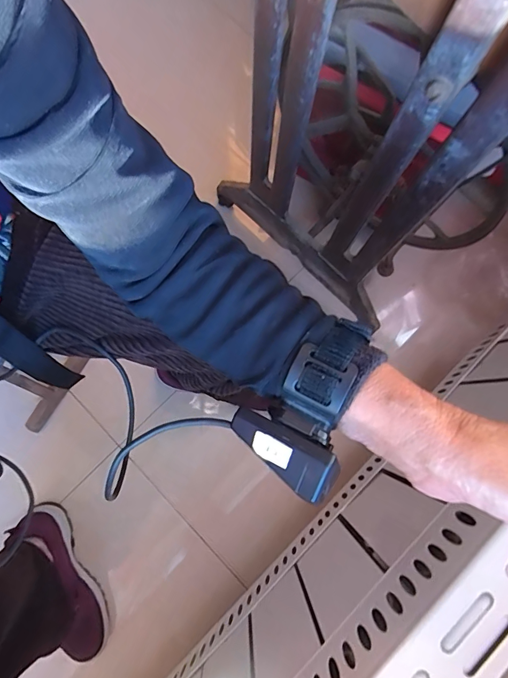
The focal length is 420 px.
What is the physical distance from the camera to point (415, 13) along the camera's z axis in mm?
302

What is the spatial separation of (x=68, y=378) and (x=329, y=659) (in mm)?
416

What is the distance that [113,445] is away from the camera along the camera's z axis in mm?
754

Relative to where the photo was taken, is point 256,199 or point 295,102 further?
point 256,199

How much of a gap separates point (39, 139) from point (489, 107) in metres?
0.277

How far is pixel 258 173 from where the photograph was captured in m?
0.619

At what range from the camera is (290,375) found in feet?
0.819

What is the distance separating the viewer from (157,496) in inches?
29.36

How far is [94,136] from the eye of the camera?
8.02 inches

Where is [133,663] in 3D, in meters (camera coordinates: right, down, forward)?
(-0.193, 0.517, 0.685)

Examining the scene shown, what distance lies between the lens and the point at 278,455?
0.830 feet

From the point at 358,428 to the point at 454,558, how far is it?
15.4 cm

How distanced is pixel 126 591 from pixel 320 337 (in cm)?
73.4

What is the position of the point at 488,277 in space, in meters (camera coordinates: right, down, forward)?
(0.416, -0.110, 0.755)

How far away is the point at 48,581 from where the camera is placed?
1.897ft

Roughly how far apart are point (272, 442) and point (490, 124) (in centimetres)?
25.7

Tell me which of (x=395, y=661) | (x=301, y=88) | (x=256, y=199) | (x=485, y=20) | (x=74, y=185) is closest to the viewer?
(x=74, y=185)

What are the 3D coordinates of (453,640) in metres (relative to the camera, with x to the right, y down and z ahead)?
(0.133, 0.201, 0.292)

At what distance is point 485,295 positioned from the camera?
76.2 centimetres

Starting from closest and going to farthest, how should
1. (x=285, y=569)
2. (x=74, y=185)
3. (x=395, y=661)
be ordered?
(x=74, y=185) → (x=395, y=661) → (x=285, y=569)

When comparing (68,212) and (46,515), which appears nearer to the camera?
(68,212)

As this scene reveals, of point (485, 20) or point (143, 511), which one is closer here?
point (485, 20)

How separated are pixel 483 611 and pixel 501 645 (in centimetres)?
2.3
